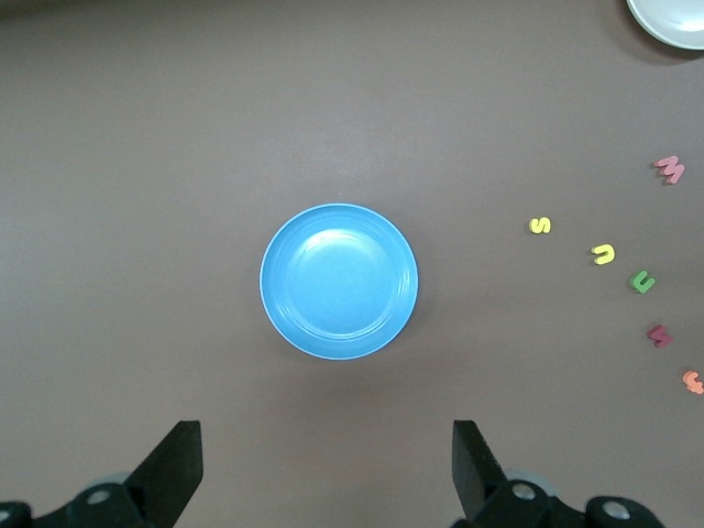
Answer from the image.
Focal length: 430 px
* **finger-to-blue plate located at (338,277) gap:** 389 millimetres
